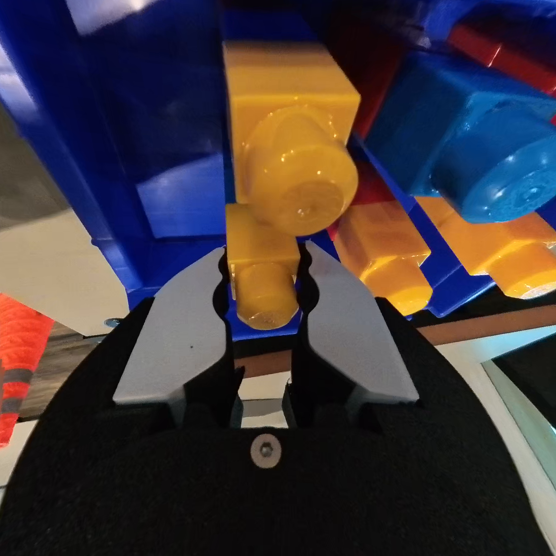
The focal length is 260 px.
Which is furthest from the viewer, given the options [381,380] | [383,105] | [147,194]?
[147,194]

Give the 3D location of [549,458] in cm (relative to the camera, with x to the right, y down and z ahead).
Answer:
(281.6, 187.3, 290.1)

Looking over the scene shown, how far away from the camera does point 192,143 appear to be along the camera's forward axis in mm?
173

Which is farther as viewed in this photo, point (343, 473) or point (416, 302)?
point (416, 302)

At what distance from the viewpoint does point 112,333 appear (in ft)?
0.25

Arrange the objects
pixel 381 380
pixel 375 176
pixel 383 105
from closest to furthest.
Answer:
pixel 381 380 → pixel 383 105 → pixel 375 176

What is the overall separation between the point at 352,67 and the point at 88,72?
0.14 metres

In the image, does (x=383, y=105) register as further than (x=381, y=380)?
Yes

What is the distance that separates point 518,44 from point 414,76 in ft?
0.29

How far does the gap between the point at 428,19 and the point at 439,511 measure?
0.21 metres

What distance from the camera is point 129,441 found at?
0.172 feet

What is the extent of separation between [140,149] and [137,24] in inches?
2.62

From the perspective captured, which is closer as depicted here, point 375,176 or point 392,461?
point 392,461

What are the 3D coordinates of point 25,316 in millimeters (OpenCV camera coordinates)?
(-1226, 182, 1200)

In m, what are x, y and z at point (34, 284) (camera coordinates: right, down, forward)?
(-0.263, 0.007, 0.266)

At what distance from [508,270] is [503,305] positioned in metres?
0.87

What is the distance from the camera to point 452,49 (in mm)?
96

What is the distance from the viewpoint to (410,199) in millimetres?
257

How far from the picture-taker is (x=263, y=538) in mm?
40

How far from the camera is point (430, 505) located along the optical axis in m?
0.04

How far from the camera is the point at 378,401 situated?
0.204ft

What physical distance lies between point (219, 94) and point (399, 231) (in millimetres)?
131

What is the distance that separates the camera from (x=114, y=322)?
364 mm
